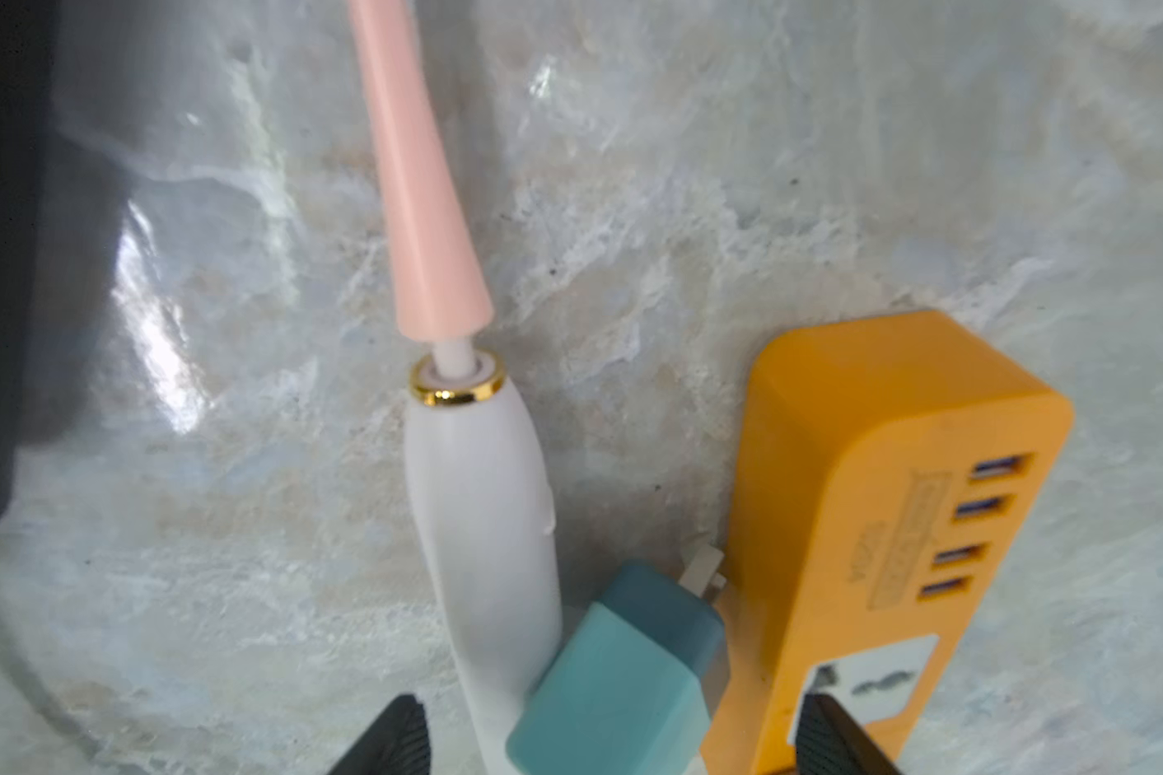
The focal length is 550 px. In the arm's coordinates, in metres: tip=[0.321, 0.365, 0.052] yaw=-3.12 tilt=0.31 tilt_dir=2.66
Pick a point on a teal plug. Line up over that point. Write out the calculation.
Teal plug: at (602, 745)
Going straight down, the gripper lands at: (602, 639)
Offset right in the image ≈ -0.003 m
Offset up in the image ≈ -0.011 m
Image right, in the arm's axes = (cos(yaw), sin(yaw)) = (cos(-3.12), sin(-3.12)) = (-1.000, -0.022)
Image up, in the arm's axes = (-sin(yaw), cos(yaw)) = (0.022, -1.000)
Move = offset right × image right + offset up × image up = -0.003 × (-1.000, -0.022) + (-0.011) × (0.022, -1.000) = (0.003, 0.011) m
Target = tip + move = (0.321, 0.365) + (0.003, 0.011) = (0.324, 0.376) m
Distance to move = √(0.003² + 0.011²) = 0.011 m
Lined up to begin with (within 0.02 m)? 0.011 < 0.02, so yes
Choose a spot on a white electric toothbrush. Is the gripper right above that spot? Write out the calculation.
White electric toothbrush: at (470, 443)
Going straight down, the gripper lands at: (602, 639)
Offset right in the image ≈ -0.018 m
Offset up in the image ≈ 0.044 m
Image right, in the arm's axes = (cos(yaw), sin(yaw)) = (cos(-3.12), sin(-3.12)) = (-1.000, -0.022)
Image up, in the arm's axes = (-sin(yaw), cos(yaw)) = (0.022, -1.000)
Move = offset right × image right + offset up × image up = -0.018 × (-1.000, -0.022) + 0.044 × (0.022, -1.000) = (0.019, -0.044) m
Target = tip + move = (0.321, 0.365) + (0.019, -0.044) = (0.340, 0.321) m
Distance to move = √(0.019² + (-0.044)²) = 0.048 m
Lined up (within 0.02 m)? 0.048 ≥ 0.02, so no
